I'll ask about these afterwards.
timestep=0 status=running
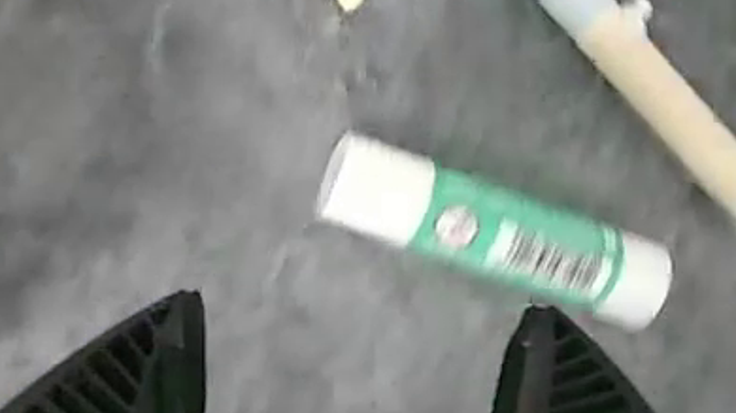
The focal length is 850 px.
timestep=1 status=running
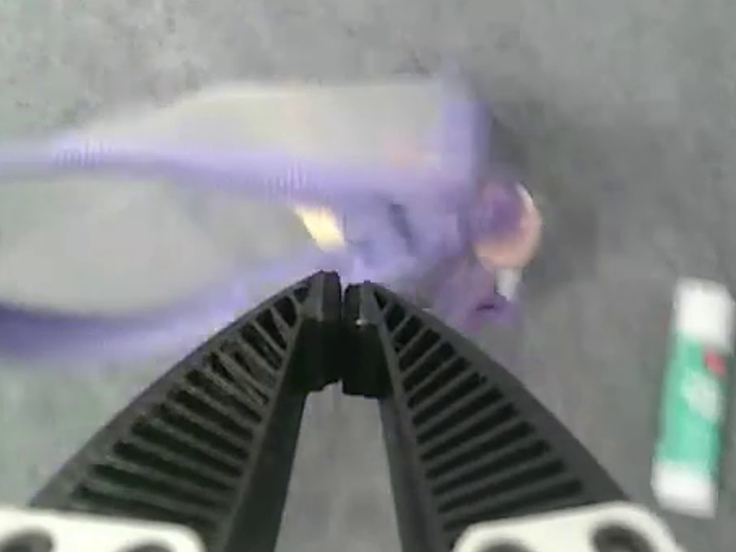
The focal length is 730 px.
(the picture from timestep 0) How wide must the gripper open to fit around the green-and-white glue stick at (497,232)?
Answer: 0.9 inches or so.
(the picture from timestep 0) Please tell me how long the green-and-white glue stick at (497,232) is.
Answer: close to 3.5 inches
